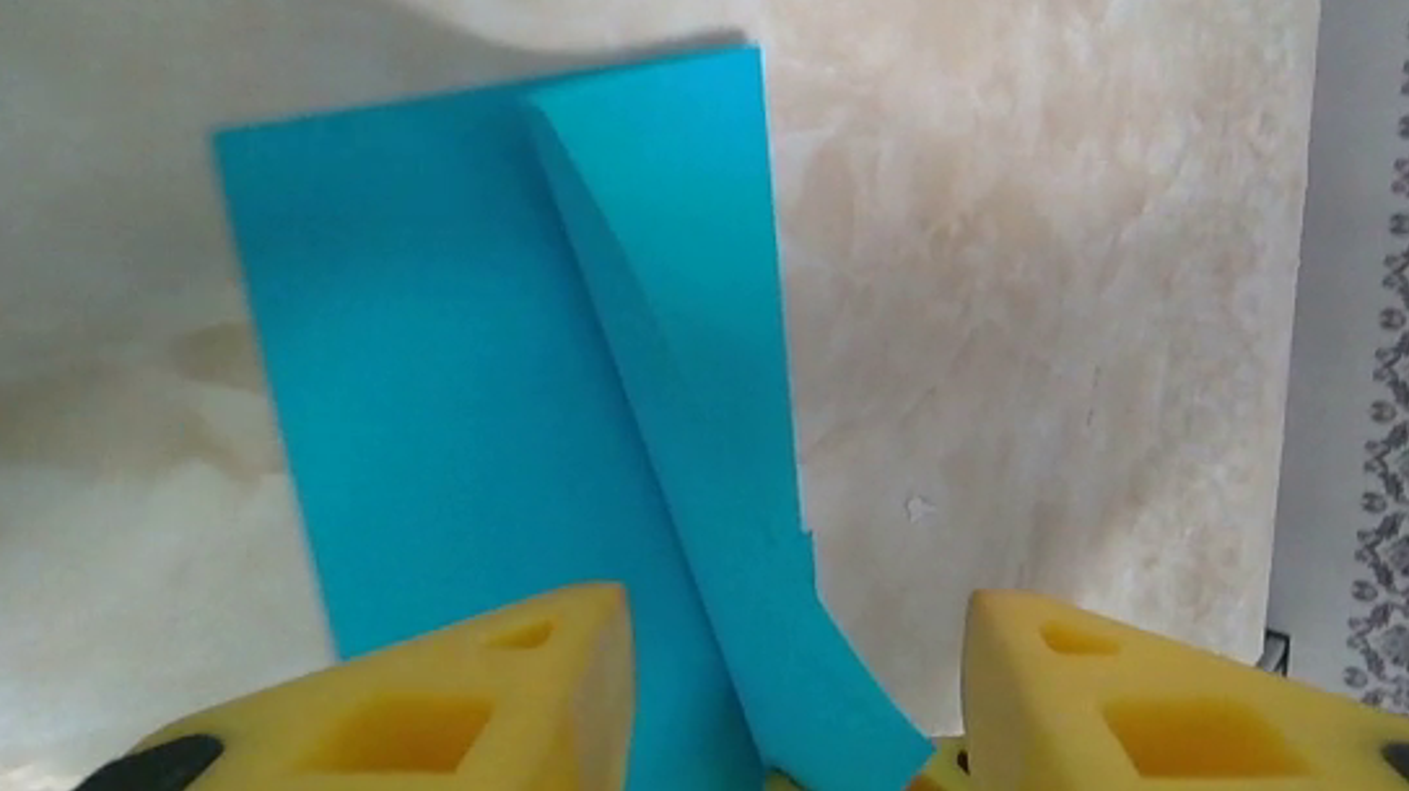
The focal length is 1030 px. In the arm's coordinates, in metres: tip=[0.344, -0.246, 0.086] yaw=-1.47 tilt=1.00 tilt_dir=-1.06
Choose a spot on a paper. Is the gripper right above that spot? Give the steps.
Paper: pixel (515, 418)
Where the gripper would land: (364, 488)
Error right in the picture ≈ 0.025 m
Error up in the picture ≈ 0.005 m
Picture right, in the arm's axes = (cos(yaw), sin(yaw)) = (cos(-1.47), sin(-1.47)) = (0.101, -0.995)
Picture up, in the arm's axes = (-sin(yaw), cos(yaw)) = (0.995, 0.101)
Move = error right * picture right + error up * picture up = 0.025 * (0.101, -0.995) + 0.005 * (0.995, 0.101) = (0.008, -0.024) m
Target = tip + move = (0.344, -0.246) + (0.008, -0.024) = (0.352, -0.270) m
Distance to move = sqrt(0.008^2 + (-0.024)^2) = 0.025 m
Lined up (within 0.02 m)? 0.025 >= 0.02, so no
